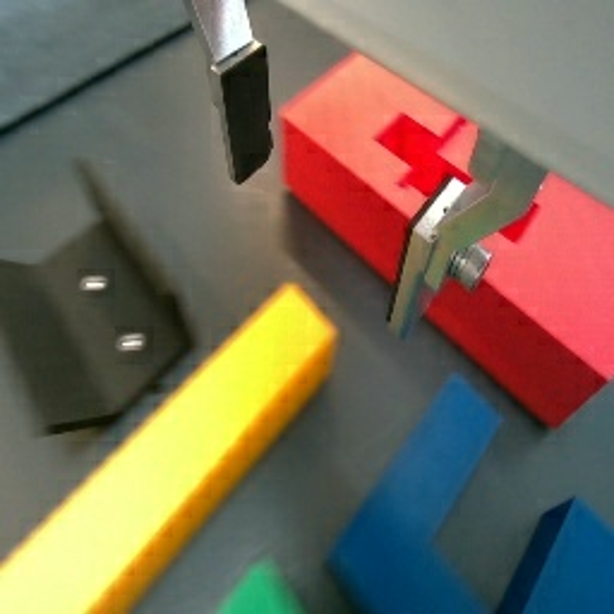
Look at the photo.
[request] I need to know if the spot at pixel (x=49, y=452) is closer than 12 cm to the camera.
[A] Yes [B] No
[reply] B
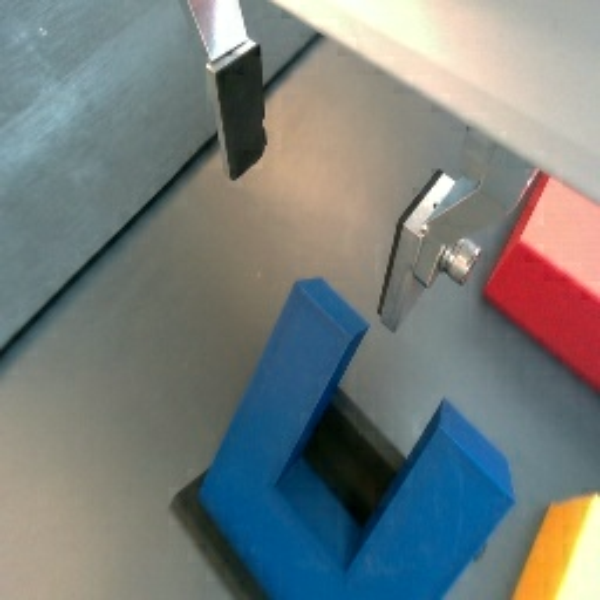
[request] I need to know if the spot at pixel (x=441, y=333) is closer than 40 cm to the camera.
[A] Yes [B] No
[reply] A
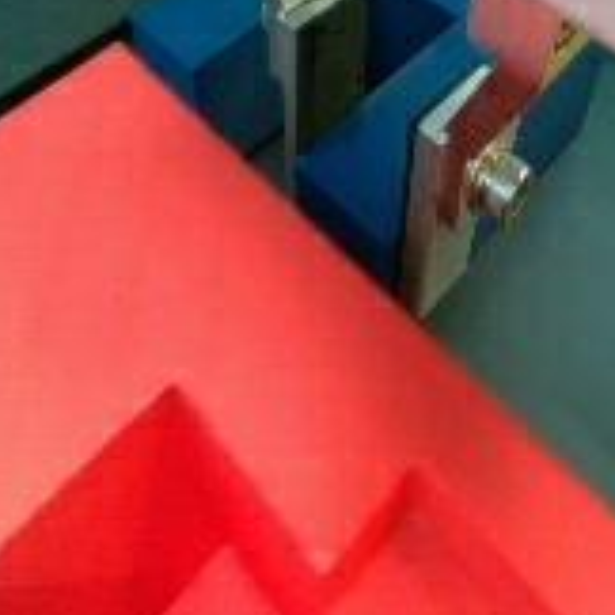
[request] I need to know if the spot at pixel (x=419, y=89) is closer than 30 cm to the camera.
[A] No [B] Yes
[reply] B
